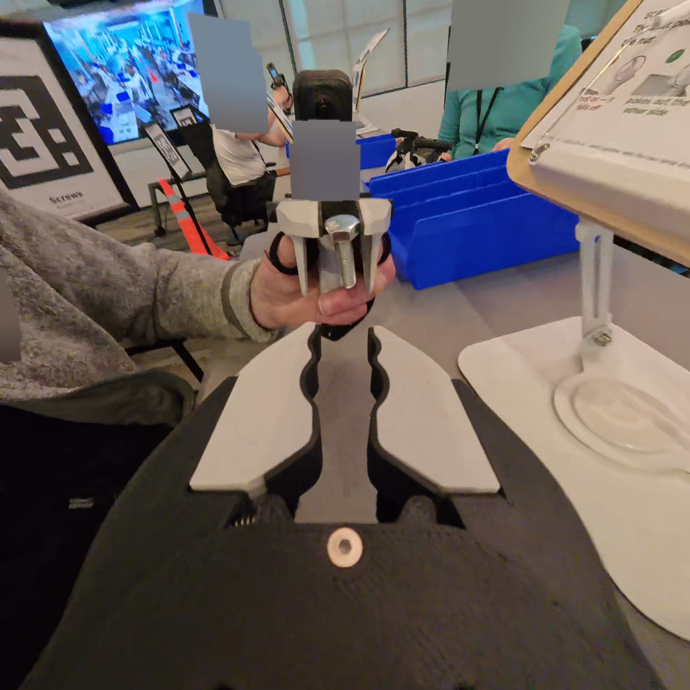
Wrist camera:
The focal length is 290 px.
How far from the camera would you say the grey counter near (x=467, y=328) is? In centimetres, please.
I'd say 33.3 cm.
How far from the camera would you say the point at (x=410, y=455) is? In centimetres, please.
I'd say 7.1 cm.
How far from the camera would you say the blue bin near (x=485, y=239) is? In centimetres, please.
I'd say 36.7 cm.
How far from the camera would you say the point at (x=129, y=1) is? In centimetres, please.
I'd say 252.4 cm.
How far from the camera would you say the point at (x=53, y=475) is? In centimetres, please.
I'd say 22.2 cm.
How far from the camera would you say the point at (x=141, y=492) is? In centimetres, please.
I'd say 6.2 cm.
